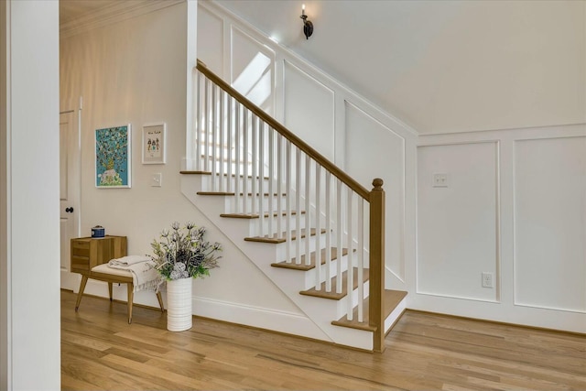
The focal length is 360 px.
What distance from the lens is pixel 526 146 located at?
2.79 meters

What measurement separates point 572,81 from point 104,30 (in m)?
4.14

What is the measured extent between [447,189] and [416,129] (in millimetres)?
579

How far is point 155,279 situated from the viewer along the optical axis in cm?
303

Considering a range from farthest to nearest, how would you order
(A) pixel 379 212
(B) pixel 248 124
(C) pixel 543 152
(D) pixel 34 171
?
(B) pixel 248 124
(C) pixel 543 152
(A) pixel 379 212
(D) pixel 34 171

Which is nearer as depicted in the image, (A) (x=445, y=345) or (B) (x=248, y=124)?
(A) (x=445, y=345)

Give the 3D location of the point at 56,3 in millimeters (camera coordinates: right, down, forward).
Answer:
(-1083, -880, 1639)

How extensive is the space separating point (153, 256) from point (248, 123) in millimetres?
1494

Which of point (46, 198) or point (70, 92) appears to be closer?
point (46, 198)

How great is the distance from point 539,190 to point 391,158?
3.78 ft

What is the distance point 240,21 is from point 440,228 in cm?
289

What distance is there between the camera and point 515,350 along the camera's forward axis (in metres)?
2.37

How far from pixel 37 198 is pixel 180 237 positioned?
1.34 m

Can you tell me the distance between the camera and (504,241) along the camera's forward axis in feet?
9.35

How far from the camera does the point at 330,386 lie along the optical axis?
191cm

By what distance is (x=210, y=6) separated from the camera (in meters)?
3.92

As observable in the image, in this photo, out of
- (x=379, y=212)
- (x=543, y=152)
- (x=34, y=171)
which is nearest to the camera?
(x=34, y=171)

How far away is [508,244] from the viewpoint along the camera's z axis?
2.84m

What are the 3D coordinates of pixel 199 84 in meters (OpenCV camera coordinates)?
(-0.83, -0.98, 3.18)

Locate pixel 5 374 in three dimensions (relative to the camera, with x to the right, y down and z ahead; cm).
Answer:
(-120, 75, 150)

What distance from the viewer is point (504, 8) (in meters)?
2.64

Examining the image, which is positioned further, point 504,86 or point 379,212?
point 504,86

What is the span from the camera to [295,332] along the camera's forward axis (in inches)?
102
